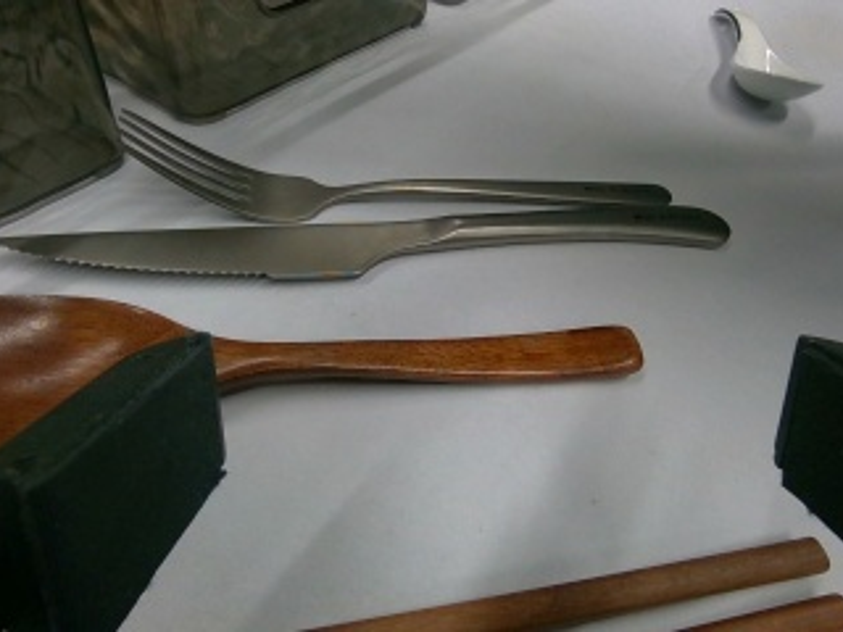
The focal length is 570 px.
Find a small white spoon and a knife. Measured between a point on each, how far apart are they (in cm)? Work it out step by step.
Small white spoon: at (767, 77), depth ≈ 27.9 cm
Knife: at (317, 251), depth ≈ 17.0 cm
Offset in the image plane ≈ 22.0 cm
Depth offset = 27.9 - 17.0 = 10.9 cm
Total distance = √(offset in the image plane² + depth offset²) = √(22.0² + 10.9²) = 24.6 cm
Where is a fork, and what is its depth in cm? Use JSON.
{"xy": [264, 196], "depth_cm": 18.4}
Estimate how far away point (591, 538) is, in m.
0.13
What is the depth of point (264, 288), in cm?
16.2
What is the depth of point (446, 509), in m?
0.13
